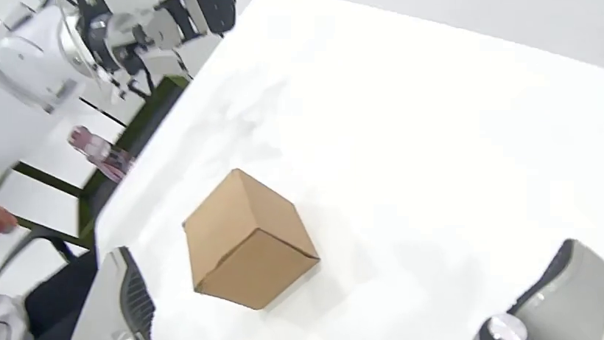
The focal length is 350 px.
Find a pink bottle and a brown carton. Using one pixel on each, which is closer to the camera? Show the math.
Pink bottle: at (113, 162), depth ≈ 106.1 cm
Brown carton: at (251, 246), depth ≈ 27.9 cm
Comparison: 27.9 < 106.1
Closer: brown carton
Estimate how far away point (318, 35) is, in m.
0.47
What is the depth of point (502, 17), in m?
1.08
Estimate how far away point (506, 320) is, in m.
0.08
